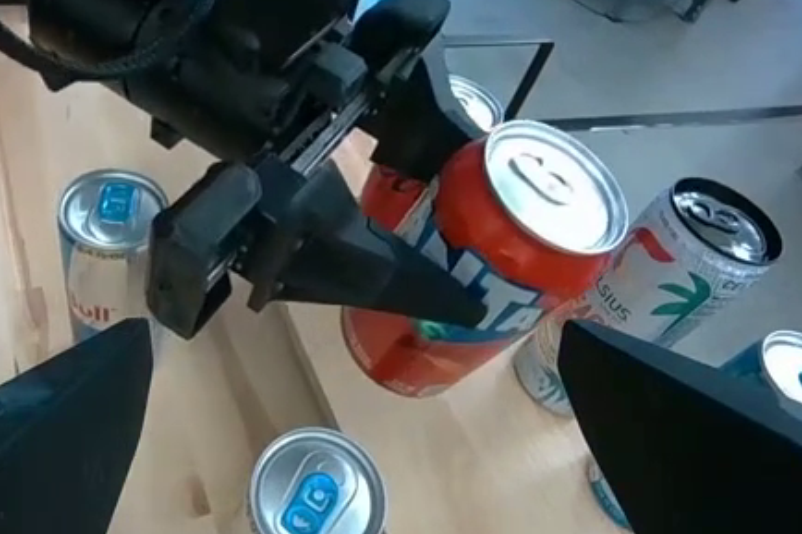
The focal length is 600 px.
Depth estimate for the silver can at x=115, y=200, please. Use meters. about 0.288 metres
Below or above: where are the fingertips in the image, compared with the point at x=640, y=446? above
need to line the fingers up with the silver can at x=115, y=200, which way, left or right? left
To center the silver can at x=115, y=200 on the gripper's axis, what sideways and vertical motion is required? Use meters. left 0.106 metres; down 0.024 metres
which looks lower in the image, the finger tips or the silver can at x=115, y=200 the finger tips
